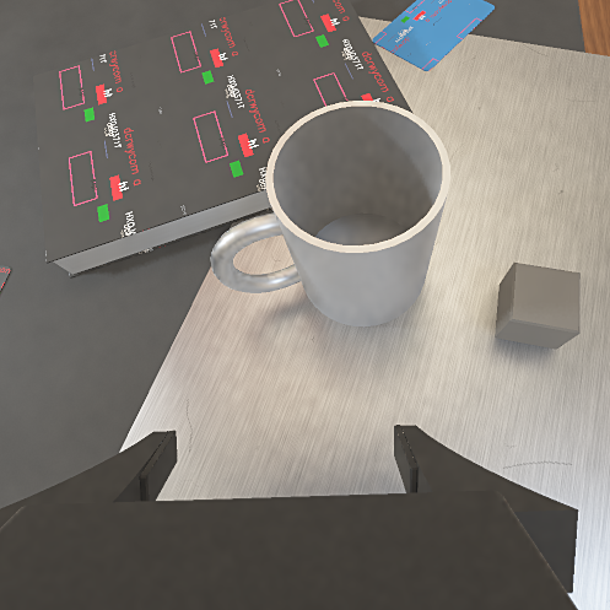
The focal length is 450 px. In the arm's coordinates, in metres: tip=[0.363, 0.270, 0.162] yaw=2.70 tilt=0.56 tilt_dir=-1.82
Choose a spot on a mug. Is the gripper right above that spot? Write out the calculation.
Mug: at (349, 201)
Where the gripper would land: (316, 451)
Offset right in the picture ≈ 0.022 m
Offset up in the picture ≈ 0.133 m
Picture right, in the arm's axes = (cos(yaw), sin(yaw)) = (cos(2.70), sin(2.70)) = (-0.904, 0.427)
Picture up, in the arm's axes = (-sin(yaw), cos(yaw)) = (-0.427, -0.904)
Move = offset right × picture right + offset up × picture up = 0.022 × (-0.904, 0.427) + 0.133 × (-0.427, -0.904) = (-0.077, -0.111) m
Target = tip + move = (0.363, 0.270) + (-0.077, -0.111) = (0.286, 0.159) m
Length of the move = √((-0.077)² + (-0.111)²) = 0.135 m
Lined up (within 0.02 m)? 0.135 ≥ 0.02, so no
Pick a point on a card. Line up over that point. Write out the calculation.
Card: at (433, 25)
Where the gripper would land: (316, 451)
Offset right in the picture ≈ 0.092 m
Offset up in the picture ≈ 0.299 m
Picture right, in the arm's axes = (cos(yaw), sin(yaw)) = (cos(2.70), sin(2.70)) = (-0.904, 0.427)
Picture up, in the arm's axes = (-sin(yaw), cos(yaw)) = (-0.427, -0.904)
Move = offset right × picture right + offset up × picture up = 0.092 × (-0.904, 0.427) + 0.299 × (-0.427, -0.904) = (-0.211, -0.231) m
Target = tip + move = (0.363, 0.270) + (-0.211, -0.231) = (0.152, 0.039) m
Length of the move = √((-0.211)² + (-0.231)²) = 0.313 m
Lined up before the move (within 0.02 m)? 0.313 ≥ 0.02, so no
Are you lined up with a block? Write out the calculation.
Block: at (539, 306)
Where the gripper would land: (316, 451)
Offset right in the picture ≈ 0.111 m
Offset up in the picture ≈ 0.059 m
Picture right, in the arm's axes = (cos(yaw), sin(yaw)) = (cos(2.70), sin(2.70)) = (-0.904, 0.427)
Picture up, in the arm's axes = (-sin(yaw), cos(yaw)) = (-0.427, -0.904)
Move = offset right × picture right + offset up × picture up = 0.111 × (-0.904, 0.427) + 0.059 × (-0.427, -0.904) = (-0.126, -0.006) m
Target = tip + move = (0.363, 0.270) + (-0.126, -0.006) = (0.237, 0.264) m
Length of the move = √((-0.126)² + (-0.006)²) = 0.126 m
Lined up (within 0.02 m)? 0.126 ≥ 0.02, so no
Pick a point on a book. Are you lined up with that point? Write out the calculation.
Book: at (190, 124)
Where the gripper would land: (316, 451)
Offset right in the picture ≈ -0.078 m
Offset up in the picture ≈ 0.198 m
Picture right, in the arm's axes = (cos(yaw), sin(yaw)) = (cos(2.70), sin(2.70)) = (-0.904, 0.427)
Picture up, in the arm's axes = (-sin(yaw), cos(yaw)) = (-0.427, -0.904)
Move = offset right × picture right + offset up × picture up = -0.078 × (-0.904, 0.427) + 0.198 × (-0.427, -0.904) = (-0.014, -0.212) m
Target = tip + move = (0.363, 0.270) + (-0.014, -0.212) = (0.349, 0.058) m
Length of the move = √((-0.014)² + (-0.212)²) = 0.212 m
Lined up (within 0.02 m)? 0.212 ≥ 0.02, so no
